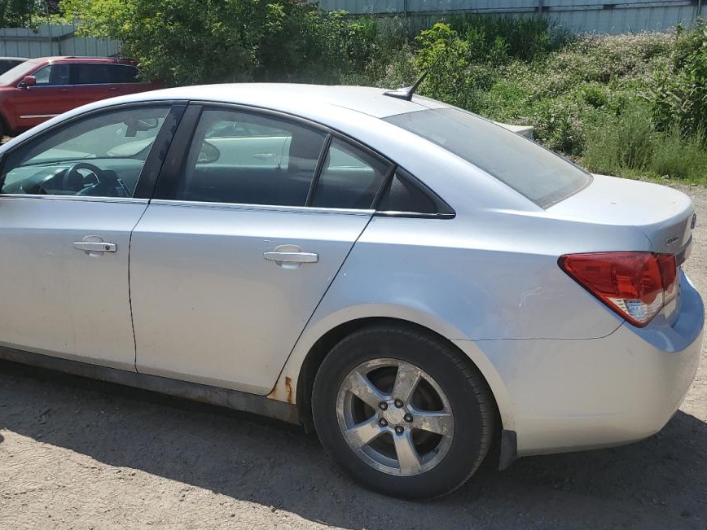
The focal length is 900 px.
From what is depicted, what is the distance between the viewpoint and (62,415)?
4.46m

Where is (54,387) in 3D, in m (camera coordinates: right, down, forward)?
(-1.64, 0.67, 4.82)

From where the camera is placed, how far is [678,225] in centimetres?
365

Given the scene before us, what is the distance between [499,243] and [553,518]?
116 cm

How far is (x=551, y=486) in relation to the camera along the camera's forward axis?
3.94 m

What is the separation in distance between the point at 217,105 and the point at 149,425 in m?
1.60

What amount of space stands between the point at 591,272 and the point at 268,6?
51.9ft

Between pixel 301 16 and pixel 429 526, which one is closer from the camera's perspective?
pixel 429 526

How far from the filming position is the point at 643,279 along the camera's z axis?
337 cm

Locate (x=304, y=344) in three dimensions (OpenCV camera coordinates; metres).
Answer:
(-0.21, 0.33, 3.75)

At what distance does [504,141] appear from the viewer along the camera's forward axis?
172 inches

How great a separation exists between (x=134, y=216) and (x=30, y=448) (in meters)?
1.19

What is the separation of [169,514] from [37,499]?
1.90ft

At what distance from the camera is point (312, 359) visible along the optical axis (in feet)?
12.5

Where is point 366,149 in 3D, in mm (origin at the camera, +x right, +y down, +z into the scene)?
(54, -481, 3785)

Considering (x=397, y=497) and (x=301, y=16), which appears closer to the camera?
(x=397, y=497)

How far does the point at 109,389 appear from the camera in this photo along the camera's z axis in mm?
4834

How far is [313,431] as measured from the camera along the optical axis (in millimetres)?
4287

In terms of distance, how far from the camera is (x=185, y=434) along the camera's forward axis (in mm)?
4309

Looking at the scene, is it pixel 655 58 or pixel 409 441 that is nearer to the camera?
pixel 409 441

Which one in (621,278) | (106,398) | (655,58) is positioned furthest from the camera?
(655,58)

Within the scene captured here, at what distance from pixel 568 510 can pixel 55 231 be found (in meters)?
2.64

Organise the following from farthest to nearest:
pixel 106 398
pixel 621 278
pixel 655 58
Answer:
1. pixel 655 58
2. pixel 106 398
3. pixel 621 278
